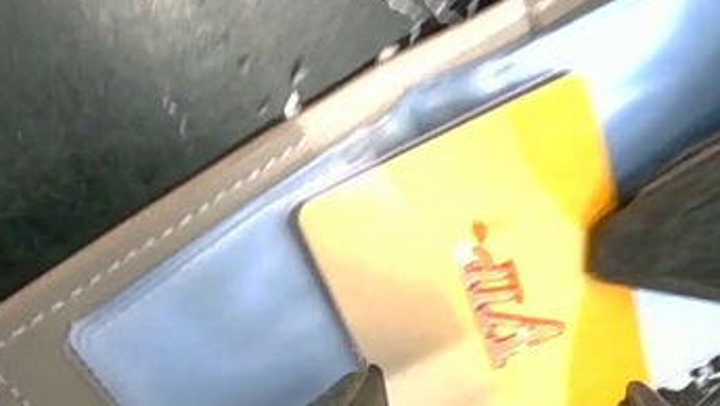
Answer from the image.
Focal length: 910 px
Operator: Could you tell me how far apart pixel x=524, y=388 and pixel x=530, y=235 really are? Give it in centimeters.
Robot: 3.4
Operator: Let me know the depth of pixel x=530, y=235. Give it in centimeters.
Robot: 16.0
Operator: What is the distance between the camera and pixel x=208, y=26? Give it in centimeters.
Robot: 13.4
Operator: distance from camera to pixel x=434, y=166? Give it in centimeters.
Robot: 14.9
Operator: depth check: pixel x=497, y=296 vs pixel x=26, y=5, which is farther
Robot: pixel x=497, y=296
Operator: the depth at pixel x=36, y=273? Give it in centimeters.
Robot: 13.4
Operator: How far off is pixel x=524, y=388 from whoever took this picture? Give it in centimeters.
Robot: 17.4
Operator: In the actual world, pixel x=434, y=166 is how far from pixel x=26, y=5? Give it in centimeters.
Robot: 6.2
